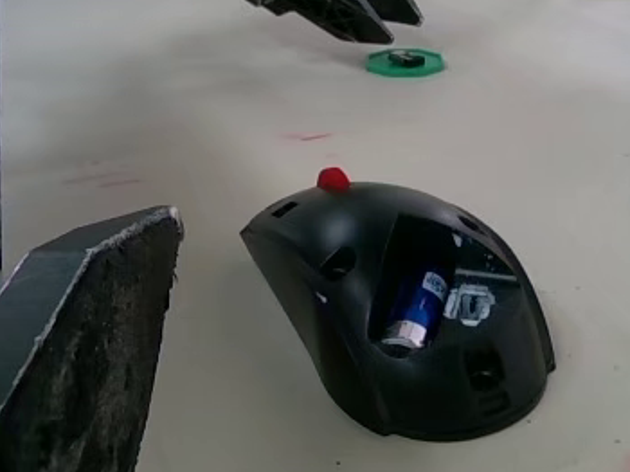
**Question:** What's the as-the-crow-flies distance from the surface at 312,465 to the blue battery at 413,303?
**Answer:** 4.5 centimetres

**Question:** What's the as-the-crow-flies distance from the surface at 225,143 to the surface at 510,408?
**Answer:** 20.7 centimetres

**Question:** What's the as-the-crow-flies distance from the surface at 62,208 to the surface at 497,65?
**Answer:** 27.3 centimetres

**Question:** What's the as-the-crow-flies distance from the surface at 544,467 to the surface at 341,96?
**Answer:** 26.2 centimetres

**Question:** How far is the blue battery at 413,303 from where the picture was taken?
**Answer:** 17.7 centimetres

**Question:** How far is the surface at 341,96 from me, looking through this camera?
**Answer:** 38.6 centimetres

